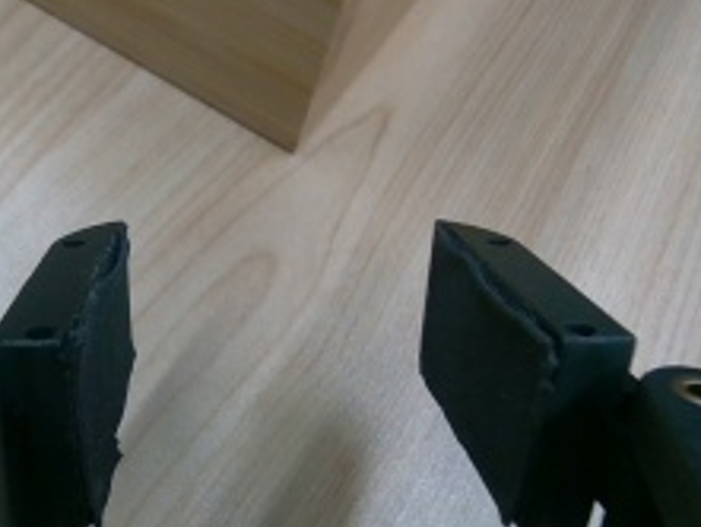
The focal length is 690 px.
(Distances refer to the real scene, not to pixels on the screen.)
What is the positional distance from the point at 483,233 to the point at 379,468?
0.045 metres

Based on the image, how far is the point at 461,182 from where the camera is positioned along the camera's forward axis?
0.512ft

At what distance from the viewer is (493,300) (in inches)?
3.34

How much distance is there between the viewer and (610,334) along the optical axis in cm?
7.4

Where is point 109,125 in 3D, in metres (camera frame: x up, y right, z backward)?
(0.029, -0.050, -0.138)

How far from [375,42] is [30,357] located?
11.9cm

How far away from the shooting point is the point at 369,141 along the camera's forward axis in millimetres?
155

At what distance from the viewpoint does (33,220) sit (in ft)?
0.401

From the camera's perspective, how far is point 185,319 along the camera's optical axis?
0.121 metres

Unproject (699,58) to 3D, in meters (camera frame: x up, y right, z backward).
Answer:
(0.053, 0.090, -0.200)

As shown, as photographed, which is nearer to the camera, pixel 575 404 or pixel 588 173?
pixel 575 404

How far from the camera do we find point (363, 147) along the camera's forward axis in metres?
0.153

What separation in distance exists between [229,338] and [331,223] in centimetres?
3.3

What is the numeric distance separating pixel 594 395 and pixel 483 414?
0.051 ft

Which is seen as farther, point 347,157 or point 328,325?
point 347,157

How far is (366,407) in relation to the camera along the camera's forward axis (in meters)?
0.123

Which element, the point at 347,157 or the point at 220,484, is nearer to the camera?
the point at 220,484

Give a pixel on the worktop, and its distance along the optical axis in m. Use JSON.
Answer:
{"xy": [674, 106], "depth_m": 0.188}
